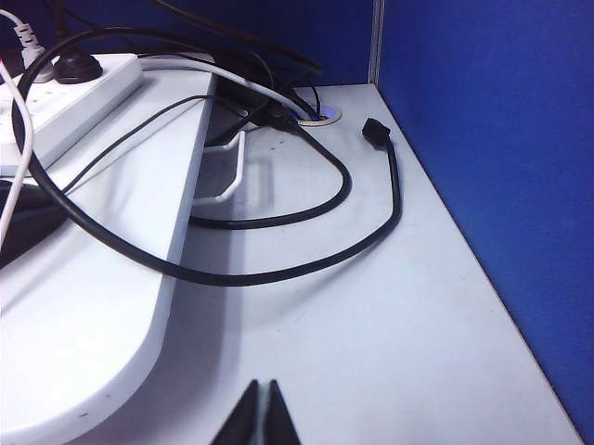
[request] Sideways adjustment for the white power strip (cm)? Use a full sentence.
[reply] The arm's lateral step to align the jaws with the white power strip is 16.7 cm to the left.
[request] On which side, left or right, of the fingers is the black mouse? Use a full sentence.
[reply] Measured against the claw, the black mouse lies left.
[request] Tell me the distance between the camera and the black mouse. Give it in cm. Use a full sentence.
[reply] The camera sees the black mouse at a depth of 22.2 cm.
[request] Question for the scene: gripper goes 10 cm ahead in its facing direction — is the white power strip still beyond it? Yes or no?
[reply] Yes
